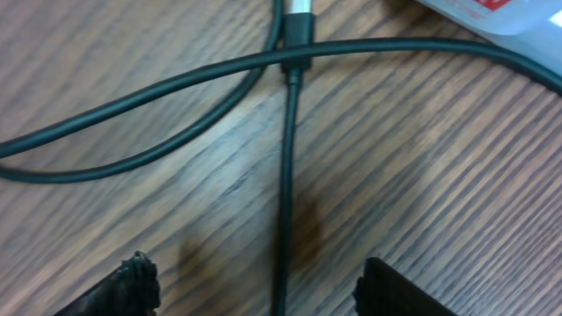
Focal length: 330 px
1. Length of the straight line joining pixel (x=72, y=23) and pixel (x=349, y=67) in mm?
about 112 mm
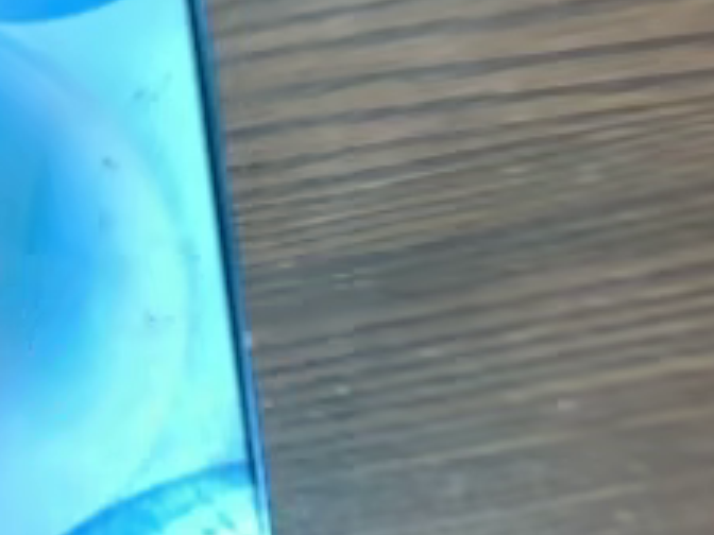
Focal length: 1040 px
2. Length of the straight line joining pixel (x=425, y=374) and pixel (x=342, y=520) in mm?
about 32 mm
